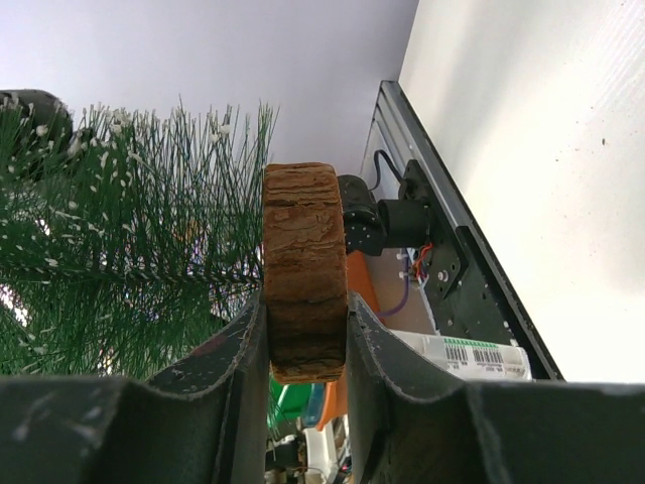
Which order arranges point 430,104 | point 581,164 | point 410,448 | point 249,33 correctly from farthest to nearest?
point 249,33
point 430,104
point 581,164
point 410,448

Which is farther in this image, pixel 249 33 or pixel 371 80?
pixel 371 80

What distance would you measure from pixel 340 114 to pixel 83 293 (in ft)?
2.102

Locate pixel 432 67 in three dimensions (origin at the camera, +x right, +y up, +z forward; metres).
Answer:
(0.141, 0.227, 0.500)

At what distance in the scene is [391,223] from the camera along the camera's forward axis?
0.477 meters

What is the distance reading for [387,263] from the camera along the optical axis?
65.5 cm

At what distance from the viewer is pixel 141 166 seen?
0.518 feet

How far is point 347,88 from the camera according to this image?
69.3cm

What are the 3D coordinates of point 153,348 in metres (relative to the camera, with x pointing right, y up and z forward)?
(-0.071, -0.043, 0.164)

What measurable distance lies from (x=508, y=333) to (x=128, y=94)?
661mm

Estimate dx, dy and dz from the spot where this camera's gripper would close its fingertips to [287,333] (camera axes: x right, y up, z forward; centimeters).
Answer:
(-0.7, -0.7, -2.5)

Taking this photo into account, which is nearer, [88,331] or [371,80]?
[88,331]

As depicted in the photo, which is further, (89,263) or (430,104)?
(430,104)

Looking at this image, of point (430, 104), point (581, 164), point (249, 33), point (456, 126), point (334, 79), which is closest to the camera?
point (581, 164)

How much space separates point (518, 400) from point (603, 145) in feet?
0.956

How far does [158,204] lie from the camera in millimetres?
159

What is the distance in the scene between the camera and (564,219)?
291 millimetres

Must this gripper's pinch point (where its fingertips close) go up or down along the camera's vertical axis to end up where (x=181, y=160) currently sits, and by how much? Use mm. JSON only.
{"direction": "up", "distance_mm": 55}

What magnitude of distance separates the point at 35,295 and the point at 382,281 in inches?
22.25

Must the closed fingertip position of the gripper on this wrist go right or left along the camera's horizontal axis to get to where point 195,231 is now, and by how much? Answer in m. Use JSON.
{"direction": "left", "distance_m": 0.049}

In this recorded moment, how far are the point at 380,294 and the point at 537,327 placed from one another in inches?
14.89

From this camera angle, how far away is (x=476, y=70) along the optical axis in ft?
1.320

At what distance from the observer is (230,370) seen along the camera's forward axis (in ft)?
0.251

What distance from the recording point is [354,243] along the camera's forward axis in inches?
18.22

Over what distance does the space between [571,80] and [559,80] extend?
12 mm

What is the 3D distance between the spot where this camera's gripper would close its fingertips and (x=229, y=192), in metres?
0.057

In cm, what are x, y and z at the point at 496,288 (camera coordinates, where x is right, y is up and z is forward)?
(16.8, -4.2, 37.9)
